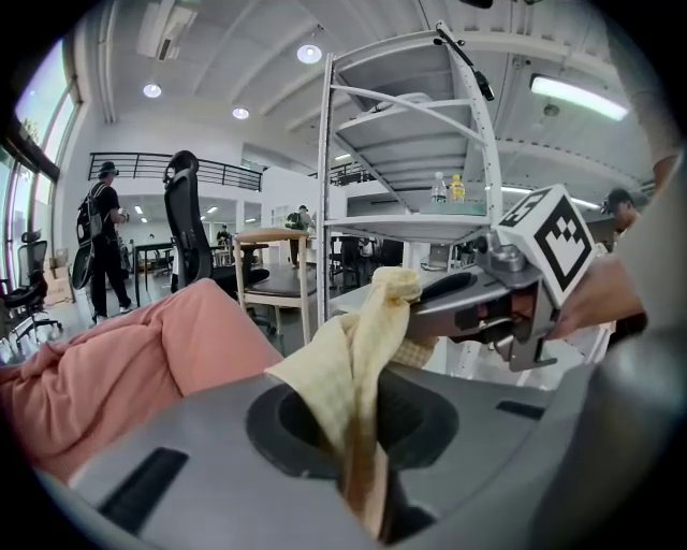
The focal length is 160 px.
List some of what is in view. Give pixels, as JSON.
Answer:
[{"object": "cloth", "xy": [351, 370]}]

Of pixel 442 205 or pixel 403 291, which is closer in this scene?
pixel 403 291

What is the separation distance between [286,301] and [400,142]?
0.936 meters

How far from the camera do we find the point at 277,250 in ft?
15.934

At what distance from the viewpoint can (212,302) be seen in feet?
0.703

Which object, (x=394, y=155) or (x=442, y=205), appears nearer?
(x=442, y=205)

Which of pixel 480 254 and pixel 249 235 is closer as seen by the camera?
pixel 480 254

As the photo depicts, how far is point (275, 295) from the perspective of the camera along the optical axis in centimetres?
69.3

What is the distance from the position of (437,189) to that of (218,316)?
2.734 ft

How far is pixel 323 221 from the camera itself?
0.612m

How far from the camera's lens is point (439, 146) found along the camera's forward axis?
613 mm

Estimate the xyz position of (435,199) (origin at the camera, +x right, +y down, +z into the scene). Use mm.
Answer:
(385, -323, 605)

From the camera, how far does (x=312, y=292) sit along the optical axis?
75.5cm

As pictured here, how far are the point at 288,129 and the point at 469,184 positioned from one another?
24.075 ft

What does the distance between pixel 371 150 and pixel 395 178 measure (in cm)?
43.2

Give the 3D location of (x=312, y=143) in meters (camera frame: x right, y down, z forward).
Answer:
(-1.540, -6.212, 6.333)

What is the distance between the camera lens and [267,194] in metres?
5.272

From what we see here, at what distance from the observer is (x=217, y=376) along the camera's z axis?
6.46 inches
